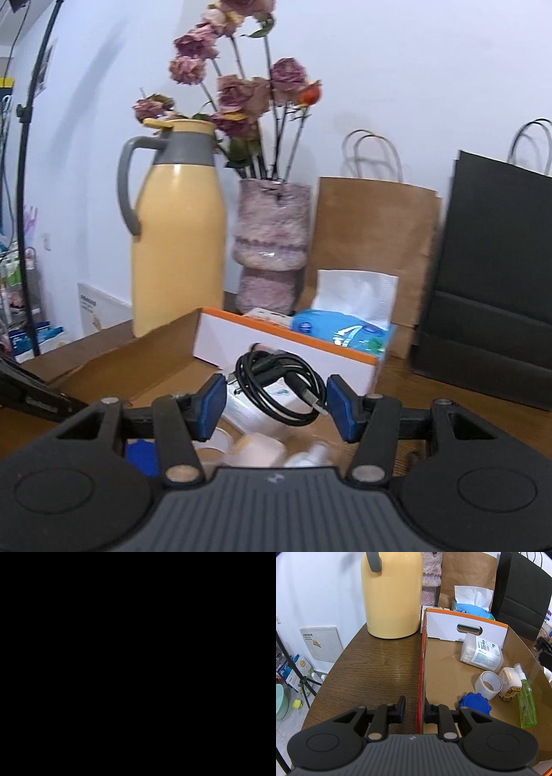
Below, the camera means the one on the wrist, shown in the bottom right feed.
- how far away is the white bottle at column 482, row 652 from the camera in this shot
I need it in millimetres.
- About 212 millimetres.
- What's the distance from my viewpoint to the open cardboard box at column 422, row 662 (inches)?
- About 5.8 inches.
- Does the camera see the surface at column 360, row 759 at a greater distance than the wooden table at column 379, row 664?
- No.
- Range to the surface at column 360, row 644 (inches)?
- About 11.1 inches.
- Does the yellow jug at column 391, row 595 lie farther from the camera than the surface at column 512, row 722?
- Yes.
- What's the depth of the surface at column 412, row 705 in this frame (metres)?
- About 0.186 metres.
